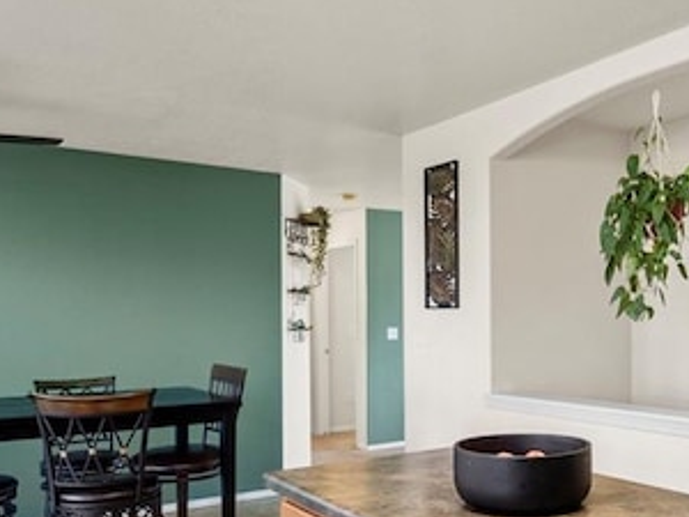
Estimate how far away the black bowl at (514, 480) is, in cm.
154.9
